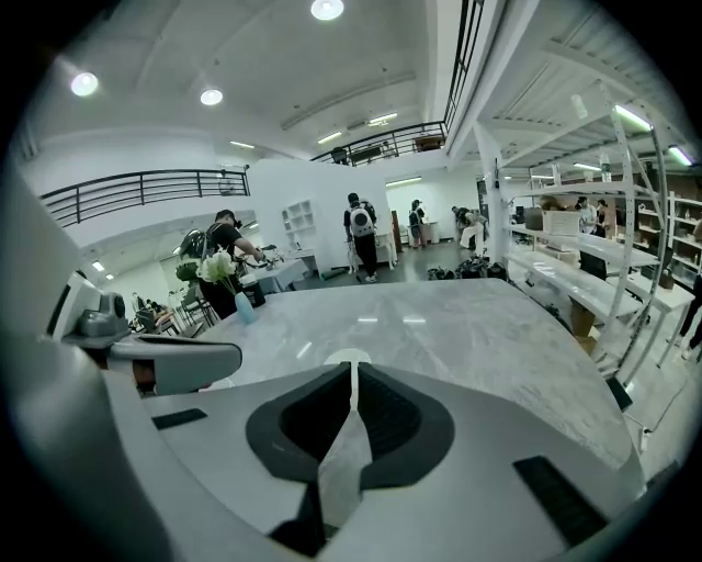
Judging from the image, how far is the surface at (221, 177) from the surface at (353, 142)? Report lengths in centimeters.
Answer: 412.9 centimeters
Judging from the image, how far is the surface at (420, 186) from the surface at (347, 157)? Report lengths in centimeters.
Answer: 246.5 centimeters
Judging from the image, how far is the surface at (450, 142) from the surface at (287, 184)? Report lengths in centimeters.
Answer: 417.2 centimeters
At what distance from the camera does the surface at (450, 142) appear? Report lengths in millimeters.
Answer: 2929 millimeters
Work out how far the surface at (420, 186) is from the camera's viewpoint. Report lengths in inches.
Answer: 174.3 inches
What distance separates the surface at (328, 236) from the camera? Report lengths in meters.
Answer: 3.857 meters
